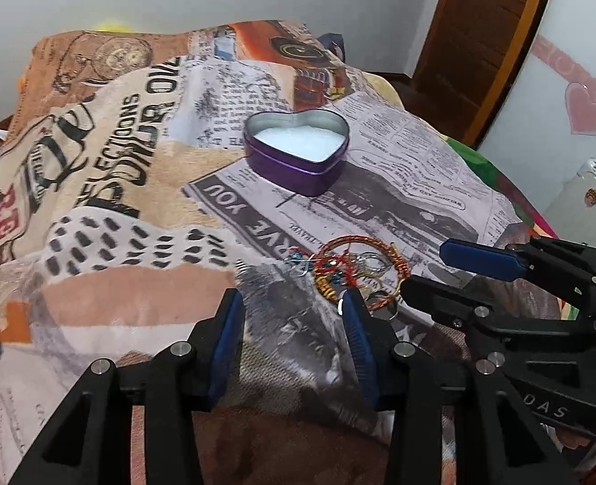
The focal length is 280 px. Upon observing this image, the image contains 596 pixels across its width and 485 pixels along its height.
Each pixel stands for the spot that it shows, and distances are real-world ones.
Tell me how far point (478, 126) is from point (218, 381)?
4.378 feet

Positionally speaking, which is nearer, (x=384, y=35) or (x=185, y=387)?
(x=185, y=387)

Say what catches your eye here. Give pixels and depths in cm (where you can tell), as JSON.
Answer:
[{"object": "white appliance", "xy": [584, 83]}, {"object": "purple heart-shaped tin", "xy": [297, 150]}, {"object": "wooden door", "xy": [483, 23], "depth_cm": 105.2}]

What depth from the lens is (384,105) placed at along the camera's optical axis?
14.52 inches

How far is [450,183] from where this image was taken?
0.855 feet

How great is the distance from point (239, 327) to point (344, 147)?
0.623ft

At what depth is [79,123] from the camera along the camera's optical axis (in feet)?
0.750

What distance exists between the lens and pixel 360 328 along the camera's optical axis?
92 mm

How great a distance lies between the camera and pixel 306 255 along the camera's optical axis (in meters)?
0.190

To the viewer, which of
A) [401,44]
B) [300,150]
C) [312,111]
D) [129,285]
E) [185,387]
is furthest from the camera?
[401,44]

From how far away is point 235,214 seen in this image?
20.5 centimetres

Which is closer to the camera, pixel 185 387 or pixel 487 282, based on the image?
pixel 185 387

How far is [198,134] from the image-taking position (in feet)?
0.837

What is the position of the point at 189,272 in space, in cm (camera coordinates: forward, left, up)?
(14.3, 5.9, -1.7)

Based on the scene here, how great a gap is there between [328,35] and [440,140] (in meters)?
1.278

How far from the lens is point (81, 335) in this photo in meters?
0.101

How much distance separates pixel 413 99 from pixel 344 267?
207.8 cm

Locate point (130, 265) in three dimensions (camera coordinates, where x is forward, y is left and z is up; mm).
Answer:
(137, 94, -14)
